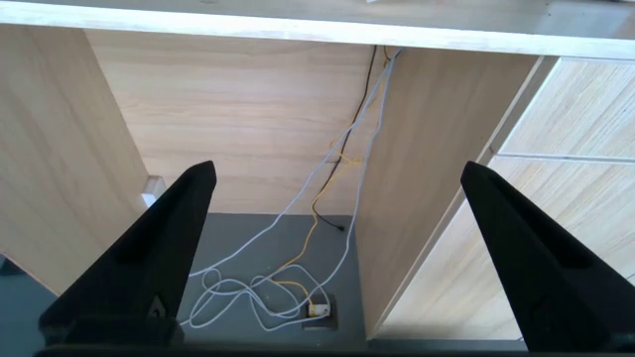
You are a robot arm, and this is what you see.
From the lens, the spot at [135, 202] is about 1078 mm away.
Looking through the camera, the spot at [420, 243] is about 662 mm away.
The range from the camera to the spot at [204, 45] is 834 mm.
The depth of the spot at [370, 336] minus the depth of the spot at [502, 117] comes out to 610 mm.
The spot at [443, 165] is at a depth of 570 mm.
